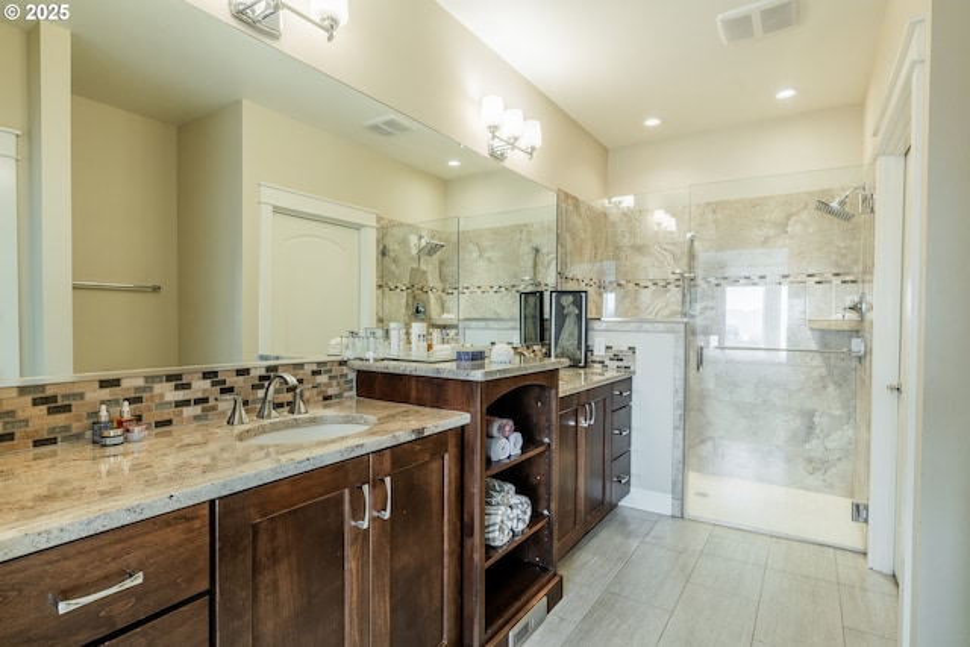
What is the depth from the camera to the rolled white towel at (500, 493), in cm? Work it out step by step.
Opposite edges: (485, 493), (516, 493)
Real size across the line of sight ≈ 12.5 cm
Size in the image = 516 − 485 = 31 px
Focal length ≈ 480 px
Distance = focal length × real size / size in the image = 480 × 12.5 / 31 = 193.5 cm
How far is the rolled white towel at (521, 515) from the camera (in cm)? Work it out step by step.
Opposite edges: (518, 494), (518, 535)
Real size across the line of sight ≈ 16.8 cm
Size in the image = 535 − 494 = 41 px
Distance = focal length × real size / size in the image = 480 × 16.8 / 41 = 196.7 cm
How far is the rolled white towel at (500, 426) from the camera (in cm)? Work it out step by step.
Opposite edges: (486, 426), (514, 426)
Real size across the line of sight ≈ 11.1 cm
Size in the image = 514 − 486 = 28 px
Distance = focal length × real size / size in the image = 480 × 11.1 / 28 = 190.3 cm
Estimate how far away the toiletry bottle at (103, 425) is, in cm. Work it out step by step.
Opposite edges: (108, 407), (92, 443)
Real size across the line of sight ≈ 9.8 cm
Size in the image = √((108 − 92)² + (443 − 407)²) = 39 px
Distance = focal length × real size / size in the image = 480 × 9.8 / 39 = 120.6 cm
